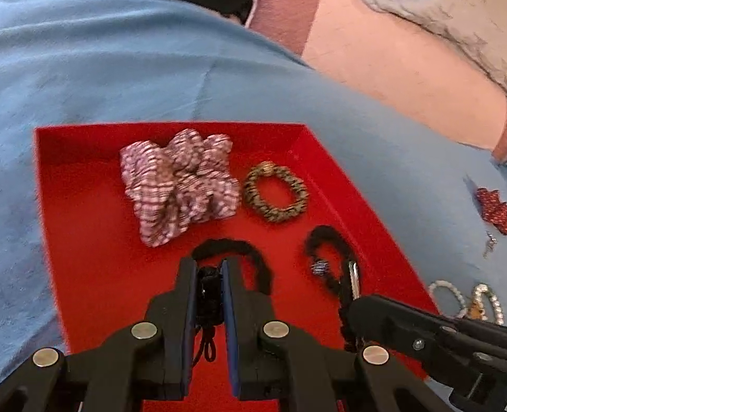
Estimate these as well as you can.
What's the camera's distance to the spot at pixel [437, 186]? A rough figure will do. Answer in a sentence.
The distance between the camera and the spot at pixel [437, 186] comes out to 0.43 m.

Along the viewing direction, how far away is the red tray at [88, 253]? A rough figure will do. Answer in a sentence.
The picture puts the red tray at [88, 253] at a depth of 0.16 m.

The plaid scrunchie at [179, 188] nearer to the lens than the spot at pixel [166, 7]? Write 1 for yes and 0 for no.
1

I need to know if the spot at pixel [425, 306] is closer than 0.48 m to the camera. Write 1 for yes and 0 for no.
1

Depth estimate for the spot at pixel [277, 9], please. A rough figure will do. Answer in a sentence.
In this image, the depth of the spot at pixel [277, 9] is roughly 0.51 m.

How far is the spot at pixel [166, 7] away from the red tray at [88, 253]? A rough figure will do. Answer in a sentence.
Going straight from the spot at pixel [166, 7] to the red tray at [88, 253] covers 0.37 m.

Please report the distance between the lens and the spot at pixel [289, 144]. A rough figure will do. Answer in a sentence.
Seen from the camera, the spot at pixel [289, 144] lies at a depth of 0.30 m.

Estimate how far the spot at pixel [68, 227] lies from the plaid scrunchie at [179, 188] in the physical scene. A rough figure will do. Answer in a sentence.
Measured in 3D, the distance from the plaid scrunchie at [179, 188] to the spot at pixel [68, 227] is 0.07 m.

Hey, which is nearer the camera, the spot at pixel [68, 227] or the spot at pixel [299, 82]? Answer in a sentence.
Between the spot at pixel [299, 82] and the spot at pixel [68, 227], the nearer to the camera turns out to be the spot at pixel [68, 227].

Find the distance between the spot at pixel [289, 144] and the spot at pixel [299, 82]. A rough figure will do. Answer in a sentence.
Measured point to point, the spot at pixel [289, 144] and the spot at pixel [299, 82] are 0.20 m apart.

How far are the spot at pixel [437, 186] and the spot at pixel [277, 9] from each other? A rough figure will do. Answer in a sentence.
The real-world distance between the spot at pixel [437, 186] and the spot at pixel [277, 9] is approximately 0.41 m.

